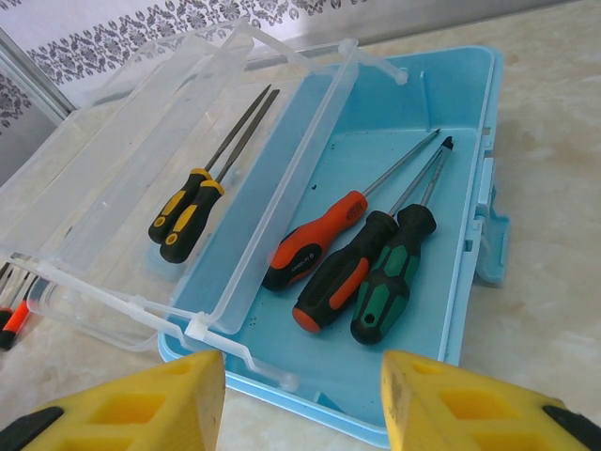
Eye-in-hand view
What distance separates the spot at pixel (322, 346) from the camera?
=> 9.5 inches
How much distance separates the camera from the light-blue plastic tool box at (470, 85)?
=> 11.0 inches
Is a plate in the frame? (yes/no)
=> No
